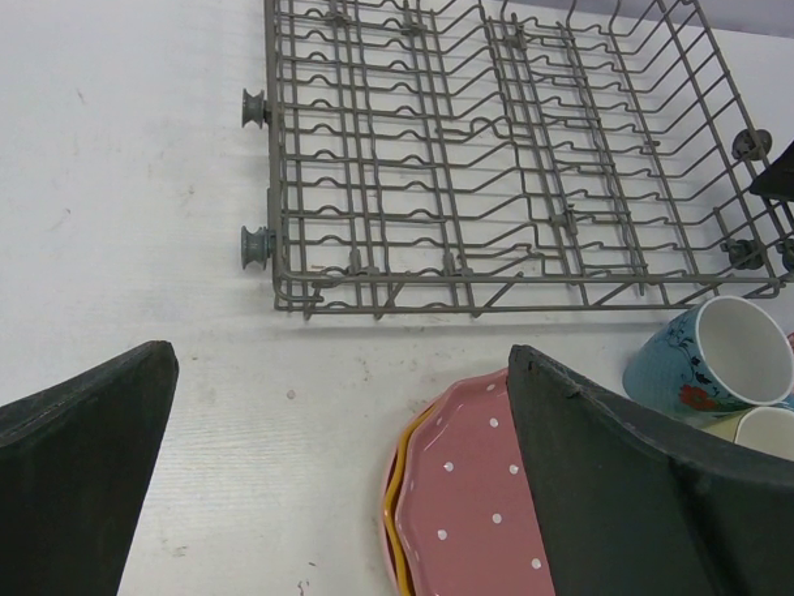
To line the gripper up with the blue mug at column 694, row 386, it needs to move 0.244 meters to the right.
